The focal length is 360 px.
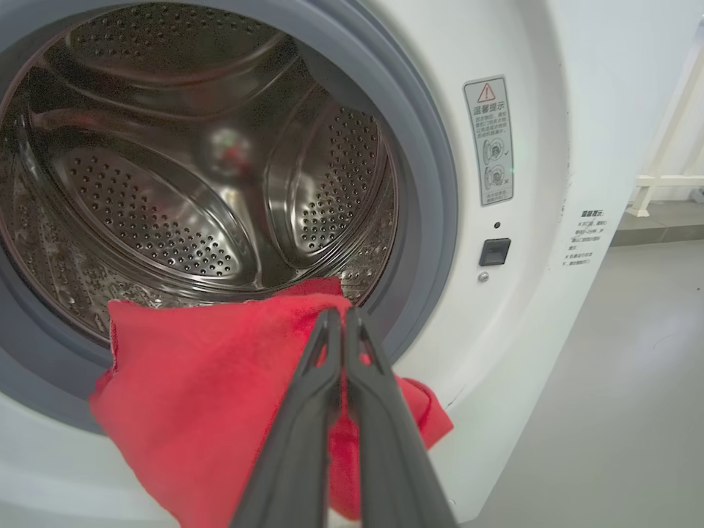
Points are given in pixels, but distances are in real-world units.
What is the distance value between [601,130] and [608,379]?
2.637 feet

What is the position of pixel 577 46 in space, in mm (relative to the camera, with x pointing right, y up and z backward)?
(124, 119, -194)

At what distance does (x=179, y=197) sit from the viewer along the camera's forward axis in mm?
553

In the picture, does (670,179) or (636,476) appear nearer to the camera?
(636,476)

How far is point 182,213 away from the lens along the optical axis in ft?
1.86

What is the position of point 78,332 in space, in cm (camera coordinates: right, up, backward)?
(-23.7, -6.0, -30.2)

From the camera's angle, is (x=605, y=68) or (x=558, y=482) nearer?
(x=605, y=68)

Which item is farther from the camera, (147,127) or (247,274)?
(247,274)

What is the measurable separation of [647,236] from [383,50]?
5.801ft

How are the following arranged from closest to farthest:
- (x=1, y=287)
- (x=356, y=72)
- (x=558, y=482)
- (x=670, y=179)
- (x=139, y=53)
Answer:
(x=356, y=72), (x=1, y=287), (x=139, y=53), (x=558, y=482), (x=670, y=179)

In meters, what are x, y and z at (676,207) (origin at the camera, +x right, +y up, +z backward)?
(1.542, 0.272, -1.637)

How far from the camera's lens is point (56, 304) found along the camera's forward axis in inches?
11.66

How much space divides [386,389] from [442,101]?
0.616 feet

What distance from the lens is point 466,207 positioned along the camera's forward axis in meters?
0.25

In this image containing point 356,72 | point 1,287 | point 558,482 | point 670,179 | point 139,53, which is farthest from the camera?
point 670,179

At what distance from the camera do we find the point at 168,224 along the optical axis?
0.57 m

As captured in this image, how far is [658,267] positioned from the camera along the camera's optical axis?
51.08 inches

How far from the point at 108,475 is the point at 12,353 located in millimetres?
138

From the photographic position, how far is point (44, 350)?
252 mm

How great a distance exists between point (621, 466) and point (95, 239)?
98.3 centimetres

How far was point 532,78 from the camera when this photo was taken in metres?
0.21

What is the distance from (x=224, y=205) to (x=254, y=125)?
0.434ft

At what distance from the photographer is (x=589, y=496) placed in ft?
1.84
